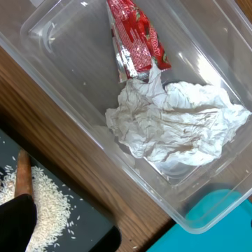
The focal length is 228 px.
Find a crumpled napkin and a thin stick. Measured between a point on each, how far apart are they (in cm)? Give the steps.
Crumpled napkin: pixel (179, 129), depth ~ 29.3 cm
Thin stick: pixel (24, 178), depth ~ 29.1 cm
Offset in the image plane ~ 20.9 cm
Depth offset = 29.3 - 29.1 = 0.2 cm
Straight-line distance = sqrt(offset in the image plane**2 + depth offset**2) = sqrt(20.9**2 + 0.2**2) = 20.9 cm
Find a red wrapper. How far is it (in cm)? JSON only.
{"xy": [137, 38], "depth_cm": 26.9}
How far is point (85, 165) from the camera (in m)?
0.321
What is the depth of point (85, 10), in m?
0.289
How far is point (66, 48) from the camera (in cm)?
29.4
